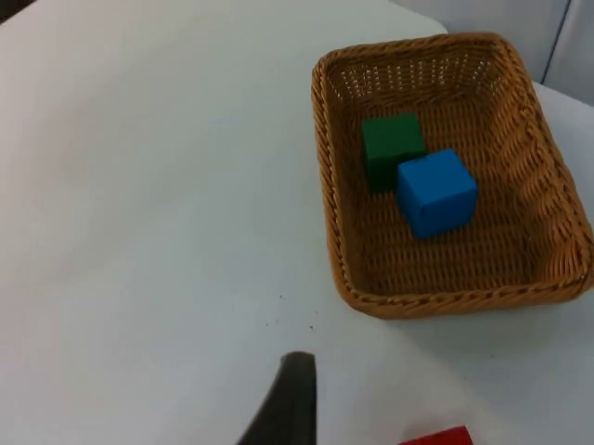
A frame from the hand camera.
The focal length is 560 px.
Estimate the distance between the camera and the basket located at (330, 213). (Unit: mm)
464 millimetres from the camera.
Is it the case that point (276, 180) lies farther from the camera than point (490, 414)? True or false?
true
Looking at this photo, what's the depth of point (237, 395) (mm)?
457 millimetres or so.
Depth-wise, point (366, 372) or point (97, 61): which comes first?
Going with point (366, 372).
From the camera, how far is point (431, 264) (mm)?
Its depth is about 490 millimetres.
